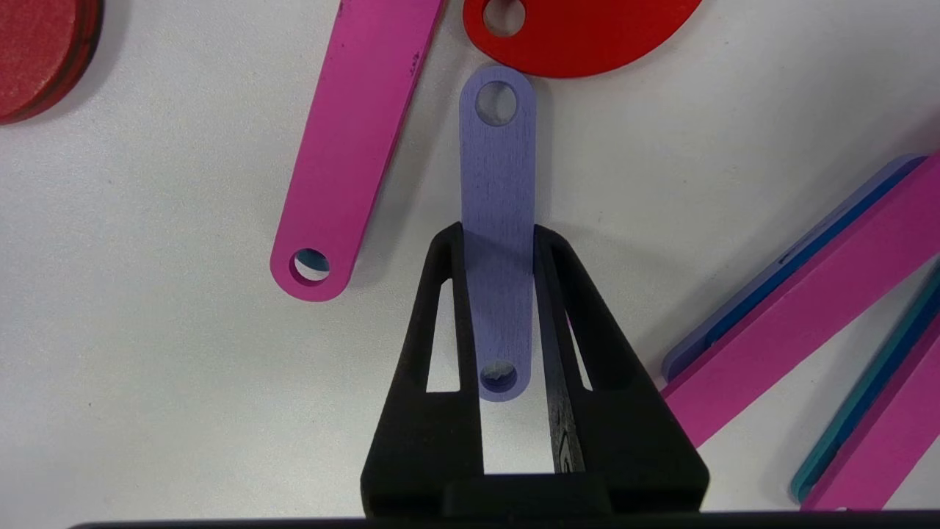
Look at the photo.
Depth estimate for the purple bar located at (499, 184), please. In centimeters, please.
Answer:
11.2 cm
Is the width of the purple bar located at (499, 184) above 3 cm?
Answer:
No
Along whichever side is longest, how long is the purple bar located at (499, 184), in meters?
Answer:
0.085 m
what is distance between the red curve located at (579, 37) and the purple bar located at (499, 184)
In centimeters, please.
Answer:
3.7 cm
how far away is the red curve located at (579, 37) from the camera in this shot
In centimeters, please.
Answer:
10.5 cm
